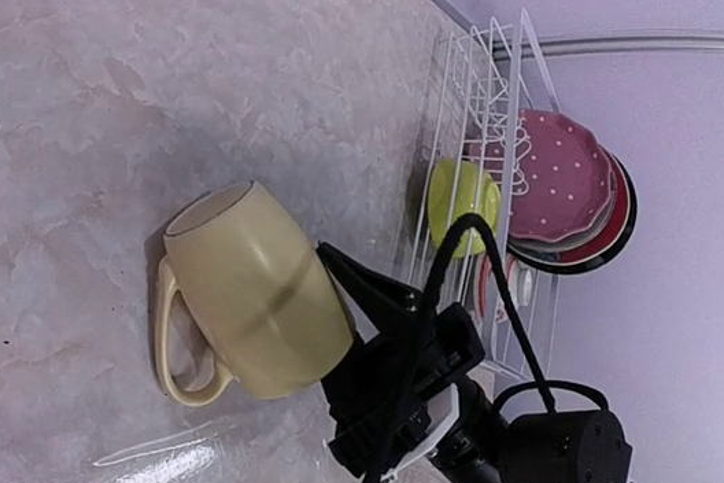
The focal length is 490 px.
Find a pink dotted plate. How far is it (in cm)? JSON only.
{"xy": [566, 168], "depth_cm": 57.4}
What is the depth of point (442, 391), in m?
0.25
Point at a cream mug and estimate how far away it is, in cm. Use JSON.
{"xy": [250, 277], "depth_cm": 23.6}
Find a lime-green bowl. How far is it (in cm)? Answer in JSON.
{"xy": [472, 179], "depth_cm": 46.4}
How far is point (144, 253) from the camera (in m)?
0.25
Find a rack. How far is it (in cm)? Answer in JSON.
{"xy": [484, 89], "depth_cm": 68.0}
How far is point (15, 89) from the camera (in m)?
0.18
